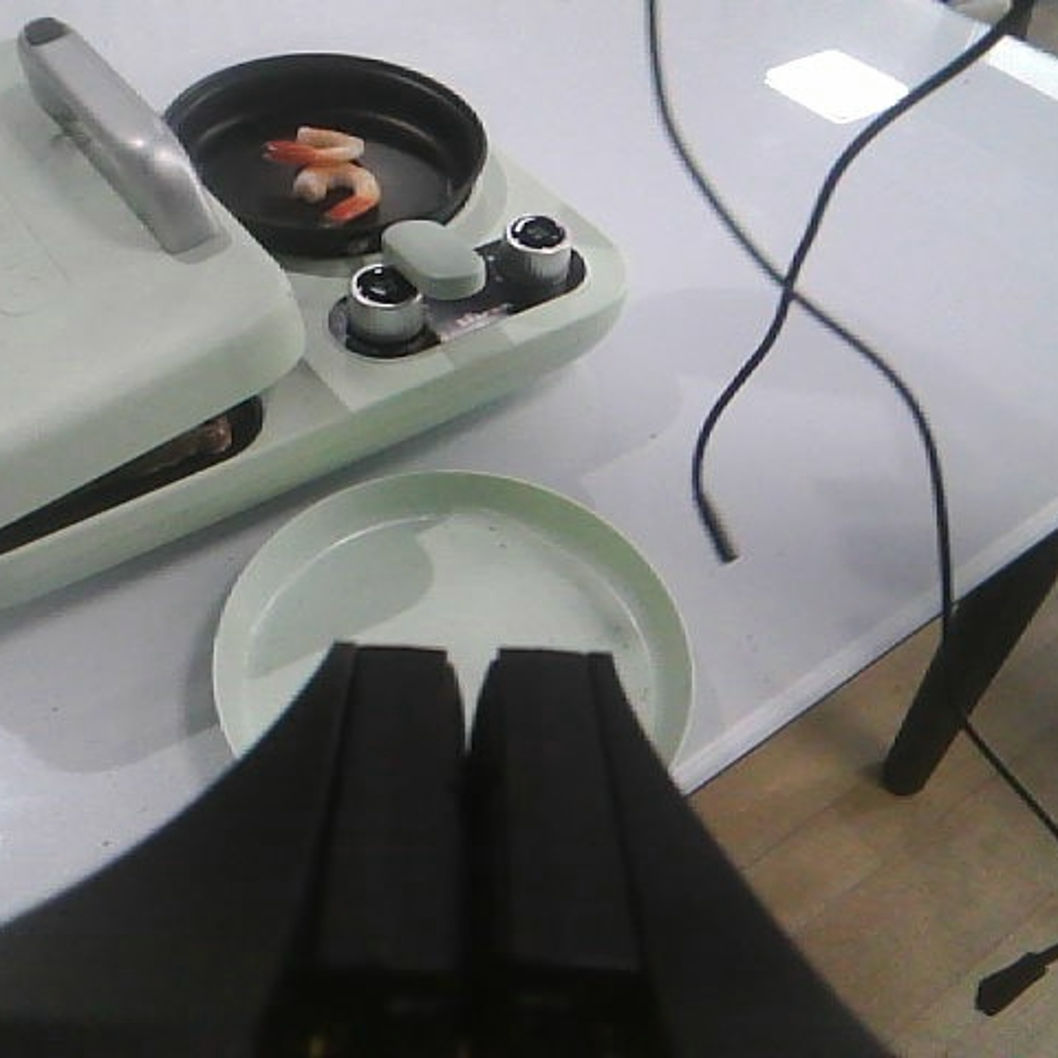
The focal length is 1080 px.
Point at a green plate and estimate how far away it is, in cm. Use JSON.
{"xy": [463, 563], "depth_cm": 46.9}
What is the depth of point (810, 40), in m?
0.839
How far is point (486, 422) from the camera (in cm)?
53.5
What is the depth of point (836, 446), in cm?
54.0
